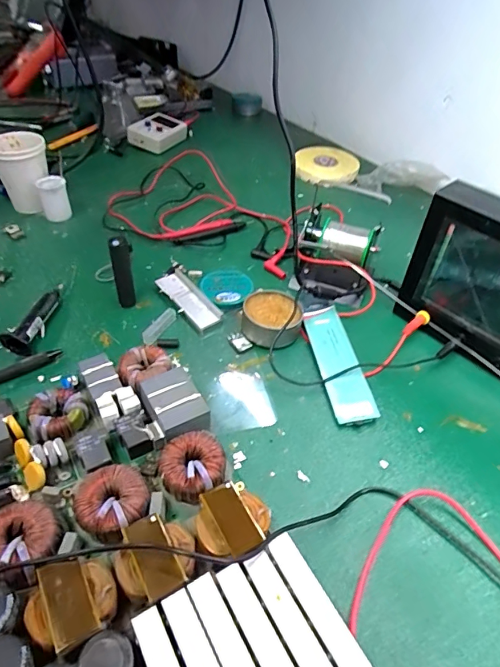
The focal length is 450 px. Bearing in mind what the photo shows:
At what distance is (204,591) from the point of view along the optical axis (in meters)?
0.280

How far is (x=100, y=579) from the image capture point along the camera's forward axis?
0.285 m

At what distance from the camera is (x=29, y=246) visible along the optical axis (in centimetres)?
58.0

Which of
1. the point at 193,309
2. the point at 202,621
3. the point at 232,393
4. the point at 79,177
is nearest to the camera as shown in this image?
the point at 202,621

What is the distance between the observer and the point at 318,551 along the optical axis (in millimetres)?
333

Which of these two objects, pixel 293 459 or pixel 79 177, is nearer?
pixel 293 459

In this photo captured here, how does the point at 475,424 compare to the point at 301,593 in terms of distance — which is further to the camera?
the point at 475,424

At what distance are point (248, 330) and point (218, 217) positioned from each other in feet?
0.743

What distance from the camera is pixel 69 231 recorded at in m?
0.615

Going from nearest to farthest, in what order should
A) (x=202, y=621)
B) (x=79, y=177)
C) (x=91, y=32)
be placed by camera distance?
(x=202, y=621), (x=79, y=177), (x=91, y=32)

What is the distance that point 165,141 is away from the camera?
32.21 inches

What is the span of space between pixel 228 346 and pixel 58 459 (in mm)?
198

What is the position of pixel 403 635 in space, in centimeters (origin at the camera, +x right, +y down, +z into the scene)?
(10.0, 19.8, 29.5)

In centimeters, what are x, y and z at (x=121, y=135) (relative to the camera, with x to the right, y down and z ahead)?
(-23.6, -36.5, 82.8)

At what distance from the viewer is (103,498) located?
1.063ft

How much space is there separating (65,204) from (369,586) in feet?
1.993

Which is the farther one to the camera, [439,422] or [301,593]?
[439,422]

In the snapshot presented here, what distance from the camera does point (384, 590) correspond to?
31.2 cm

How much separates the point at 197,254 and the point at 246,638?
0.433 metres

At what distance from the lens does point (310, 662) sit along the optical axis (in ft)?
0.850

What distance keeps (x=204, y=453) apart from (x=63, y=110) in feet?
2.822

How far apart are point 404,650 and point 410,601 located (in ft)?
0.098

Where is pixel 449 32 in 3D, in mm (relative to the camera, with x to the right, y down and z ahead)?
(364, -549, 820)
